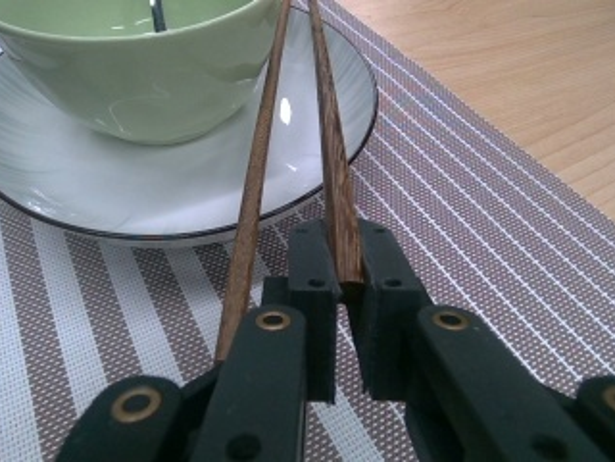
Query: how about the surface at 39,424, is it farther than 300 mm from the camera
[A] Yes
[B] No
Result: B
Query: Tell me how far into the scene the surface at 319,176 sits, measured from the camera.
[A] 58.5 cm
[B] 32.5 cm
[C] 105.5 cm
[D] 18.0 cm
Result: D
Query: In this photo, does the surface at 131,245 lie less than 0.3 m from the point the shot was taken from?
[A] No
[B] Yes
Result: B
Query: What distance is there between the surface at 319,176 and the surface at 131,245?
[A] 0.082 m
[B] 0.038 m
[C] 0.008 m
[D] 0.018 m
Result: A
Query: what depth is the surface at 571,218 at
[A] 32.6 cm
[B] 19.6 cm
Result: B
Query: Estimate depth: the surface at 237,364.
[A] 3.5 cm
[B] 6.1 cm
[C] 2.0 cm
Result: B
